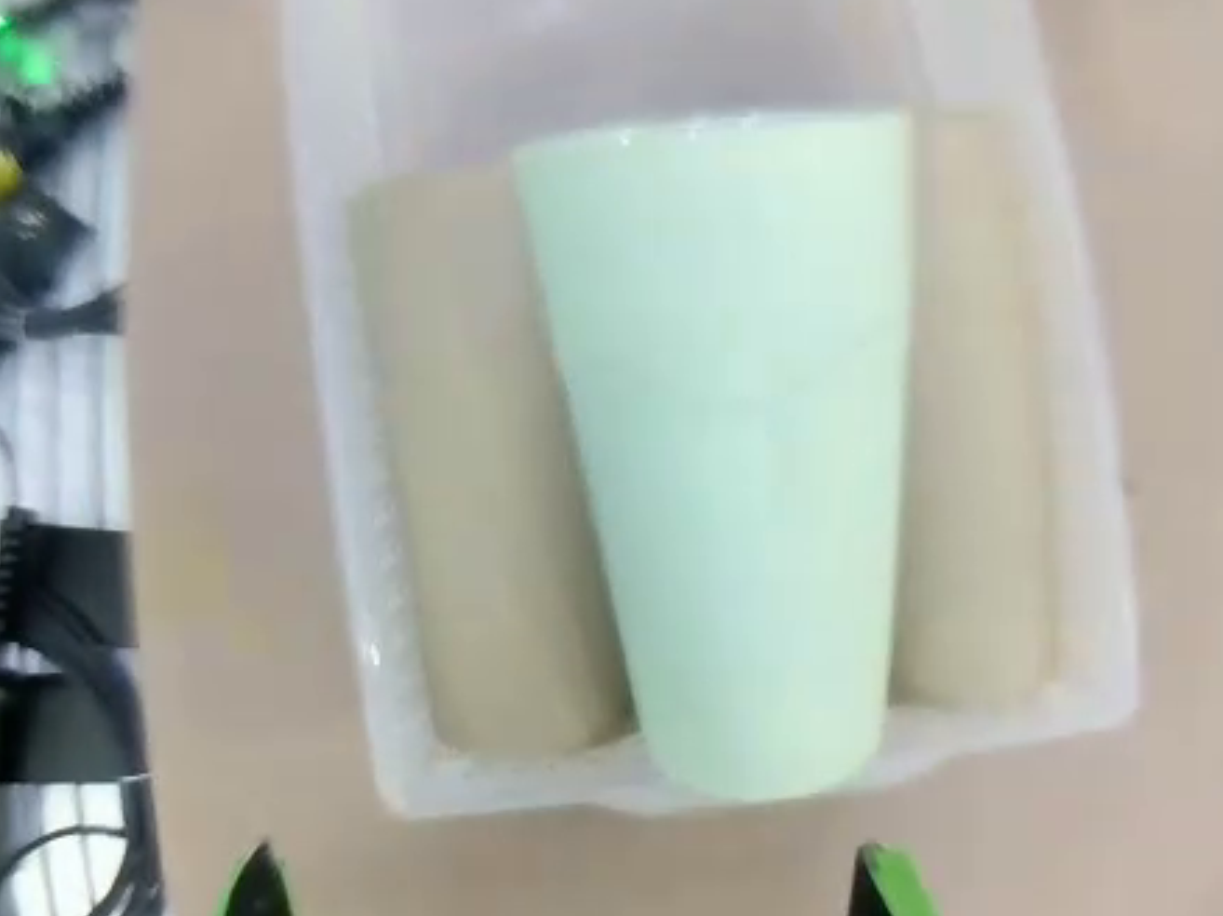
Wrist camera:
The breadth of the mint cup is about 7 centimetres.
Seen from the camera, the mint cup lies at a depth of 19 centimetres.
